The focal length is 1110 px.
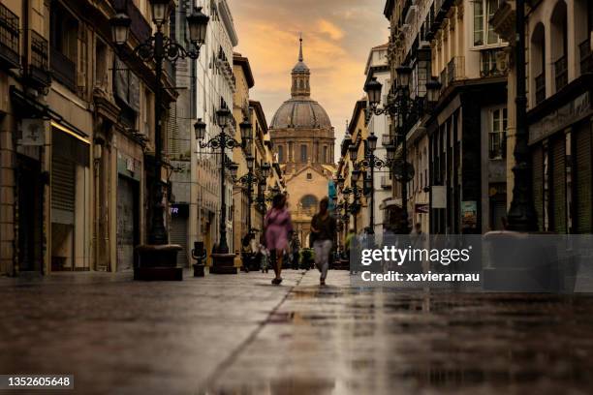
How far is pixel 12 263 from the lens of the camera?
72.2 ft

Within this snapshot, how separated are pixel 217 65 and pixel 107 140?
36239 millimetres

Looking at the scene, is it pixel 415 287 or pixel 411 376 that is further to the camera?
pixel 415 287

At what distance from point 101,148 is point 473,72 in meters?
14.7

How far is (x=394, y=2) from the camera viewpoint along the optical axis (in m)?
70.4

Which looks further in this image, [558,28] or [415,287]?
[558,28]

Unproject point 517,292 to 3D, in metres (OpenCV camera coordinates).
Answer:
(3.20, 1.38, 16.02)

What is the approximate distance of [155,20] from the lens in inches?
897

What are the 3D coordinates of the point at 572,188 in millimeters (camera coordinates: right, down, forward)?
(6167, -206, 24812)

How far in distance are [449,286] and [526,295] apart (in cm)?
566

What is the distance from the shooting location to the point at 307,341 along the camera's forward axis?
7.50 m

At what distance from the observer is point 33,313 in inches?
401

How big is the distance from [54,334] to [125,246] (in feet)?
93.8

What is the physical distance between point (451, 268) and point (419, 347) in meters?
16.7

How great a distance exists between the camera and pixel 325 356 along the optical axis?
647 centimetres

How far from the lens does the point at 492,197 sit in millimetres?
38906

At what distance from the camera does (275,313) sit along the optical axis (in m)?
10.6

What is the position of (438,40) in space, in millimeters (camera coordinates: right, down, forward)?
(5992, -6646, 46812)

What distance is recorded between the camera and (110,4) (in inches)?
1209

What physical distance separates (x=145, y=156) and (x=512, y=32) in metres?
15.1

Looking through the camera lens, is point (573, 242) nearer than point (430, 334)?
No

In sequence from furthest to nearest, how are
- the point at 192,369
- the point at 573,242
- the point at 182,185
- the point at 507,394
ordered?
1. the point at 182,185
2. the point at 573,242
3. the point at 192,369
4. the point at 507,394

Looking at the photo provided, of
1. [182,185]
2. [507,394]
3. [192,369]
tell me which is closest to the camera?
[507,394]
